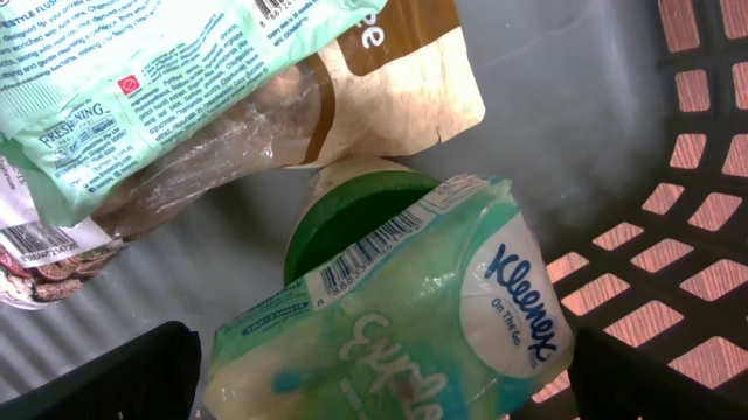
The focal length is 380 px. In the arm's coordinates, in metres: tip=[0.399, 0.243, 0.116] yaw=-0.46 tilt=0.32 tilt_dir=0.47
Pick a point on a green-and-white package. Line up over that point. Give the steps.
Green-and-white package: pixel (416, 331)
Where the gripper would land: (371, 345)
Gap right in the picture ≈ 0.005 m
Gap up in the picture ≈ 0.014 m
Picture right, in the arm's axes = (cos(yaw), sin(yaw)) = (cos(-0.46), sin(-0.46)) = (0.896, -0.444)
Picture up, in the arm's axes = (-sin(yaw), cos(yaw)) = (0.444, 0.896)
Move = gap right * picture right + gap up * picture up = 0.005 * (0.896, -0.444) + 0.014 * (0.444, 0.896) = (0.011, 0.010) m
New position = tip + move = (0.399, 0.243) + (0.011, 0.010) = (0.410, 0.253) m
Distance to move = sqrt(0.011^2 + 0.010^2) = 0.015 m
Lined up before moving (within 0.02 m)? 0.015 < 0.02, so yes
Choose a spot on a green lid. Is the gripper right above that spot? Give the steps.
Green lid: pixel (369, 198)
Where the gripper would land: (371, 345)
Gap right in the picture ≈ 0.001 m
Gap up in the picture ≈ 0.036 m
Picture right, in the arm's axes = (cos(yaw), sin(yaw)) = (cos(-0.46), sin(-0.46)) = (0.896, -0.444)
Picture up, in the arm's axes = (-sin(yaw), cos(yaw)) = (0.444, 0.896)
Move = gap right * picture right + gap up * picture up = 0.001 * (0.896, -0.444) + 0.036 * (0.444, 0.896) = (0.017, 0.032) m
New position = tip + move = (0.399, 0.243) + (0.017, 0.032) = (0.416, 0.275) m
Distance to move = sqrt(0.017^2 + 0.032^2) = 0.036 m
Lined up (within 0.02 m)? 0.036 >= 0.02, so no
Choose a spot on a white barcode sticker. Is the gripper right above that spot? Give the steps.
White barcode sticker: pixel (40, 245)
Where the gripper would land: (371, 345)
Gap right in the picture ≈ -0.109 m
Gap up in the picture ≈ 0.012 m
Picture right, in the arm's axes = (cos(yaw), sin(yaw)) = (cos(-0.46), sin(-0.46)) = (0.896, -0.444)
Picture up, in the arm's axes = (-sin(yaw), cos(yaw)) = (0.444, 0.896)
Move = gap right * picture right + gap up * picture up = -0.109 * (0.896, -0.444) + 0.012 * (0.444, 0.896) = (-0.092, 0.059) m
New position = tip + move = (0.399, 0.243) + (-0.092, 0.059) = (0.307, 0.302) m
Distance to move = sqrt((-0.092)^2 + 0.059^2) = 0.109 m
Lined up (within 0.02 m)? 0.109 >= 0.02, so no
